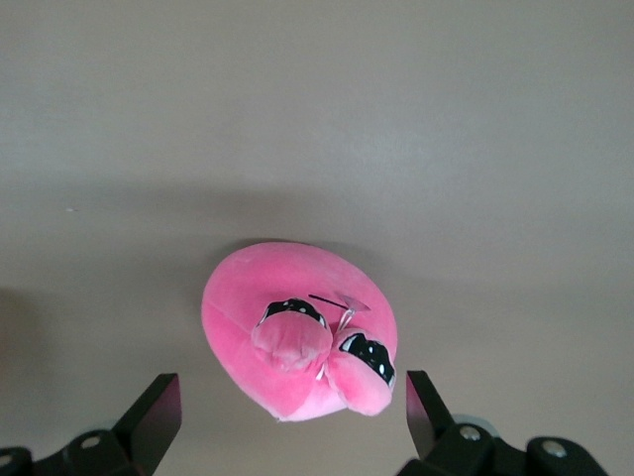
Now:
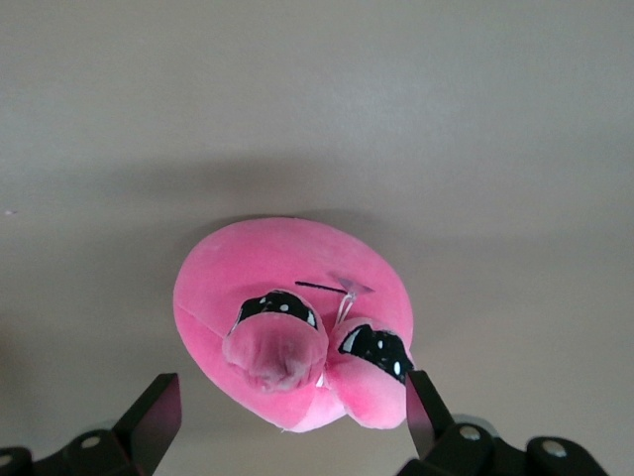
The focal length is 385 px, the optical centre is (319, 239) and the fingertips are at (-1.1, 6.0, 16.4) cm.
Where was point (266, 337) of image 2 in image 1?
[289, 328]
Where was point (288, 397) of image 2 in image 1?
[292, 385]
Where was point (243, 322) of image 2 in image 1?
[270, 317]
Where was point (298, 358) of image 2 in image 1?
[312, 346]
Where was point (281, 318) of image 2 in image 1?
[301, 316]
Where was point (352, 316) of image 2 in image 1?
[350, 326]
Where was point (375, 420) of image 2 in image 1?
[361, 404]
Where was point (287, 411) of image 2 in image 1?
[289, 398]
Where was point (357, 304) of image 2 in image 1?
[355, 319]
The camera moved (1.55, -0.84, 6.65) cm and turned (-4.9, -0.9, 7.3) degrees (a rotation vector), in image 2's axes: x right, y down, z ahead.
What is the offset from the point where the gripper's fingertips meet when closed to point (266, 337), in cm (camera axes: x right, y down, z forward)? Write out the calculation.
Same point in image 1: (289, 328)
Lens distortion: small
Corrected for the turn = (289, 328) rotated by (4.9, 0.9, -7.3) degrees = (305, 297)
Parallax in y = 297 - 337 = -40 px
Pixels from centre = 297 - 239 = 58 px
Depth = (focal length * move down - pixels from centre * move ahead) / parallax = (385 * (-0.84) - 58 * 6.65) / (-40) = (-323.4 - 385.7) / (-40) = -709.1 / (-40) = 17.7 cm
Right of the camera = (x - centre x) * depth / focal length = (266 - 319) * 17.7 / 385 = -2.4 cm
Down from the camera = (y - centre y) * depth / focal length = (337 - 239) * 17.7 / 385 = 4.5 cm
Offset = (right, down, depth) - fingertips = (-2.4, 4.5, 17.7) - (-1.1, 6.0, 16.4) = (-1.3, -1.5, 1.3) cm
Between the fingers? maybe
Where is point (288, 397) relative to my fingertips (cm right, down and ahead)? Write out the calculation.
Same point in image 1: (292, 385)
Lens distortion: small
Corrected for the turn = (292, 385) rotated by (4.9, 0.9, -7.3) degrees = (315, 350)
Parallax in y = 350 - 397 = -47 px
Pixels from centre = 350 - 239 = 111 px
Depth = (focal length * move down - pixels from centre * move ahead) / parallax = (385 * (-0.84) - 111 * 6.65) / (-47) = (-323.4 - 738.15) / (-47) = -1061.55 / (-47) = 22.6 cm
Right of the camera = (x - centre x) * depth / focal length = (288 - 319) * 22.6 / 385 = -1.8 cm
Down from the camera = (y - centre y) * depth / focal length = (397 - 239) * 22.6 / 385 = 9.3 cm
Offset = (right, down, depth) - fingertips = (-1.8, 9.3, 22.6) - (-1.1, 6.0, 16.4) = (-0.7, 3.3, 6.2) cm
Between the fingers? no
